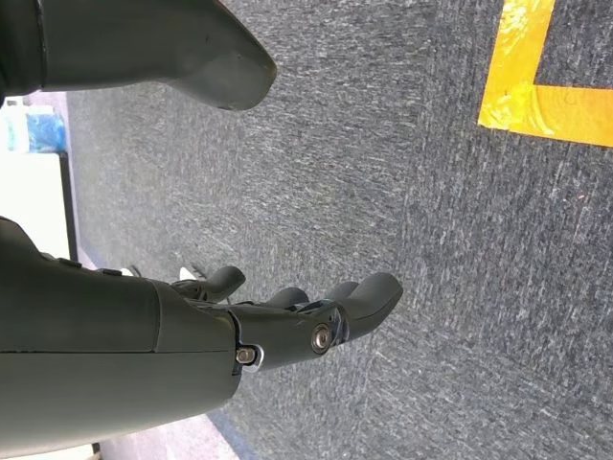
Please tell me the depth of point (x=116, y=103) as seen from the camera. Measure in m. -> 1.06
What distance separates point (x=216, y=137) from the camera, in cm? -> 72
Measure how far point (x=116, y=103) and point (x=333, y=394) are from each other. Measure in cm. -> 92
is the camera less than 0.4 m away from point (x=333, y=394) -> Nope
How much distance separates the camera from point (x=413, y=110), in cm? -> 43
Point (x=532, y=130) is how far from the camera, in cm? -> 36
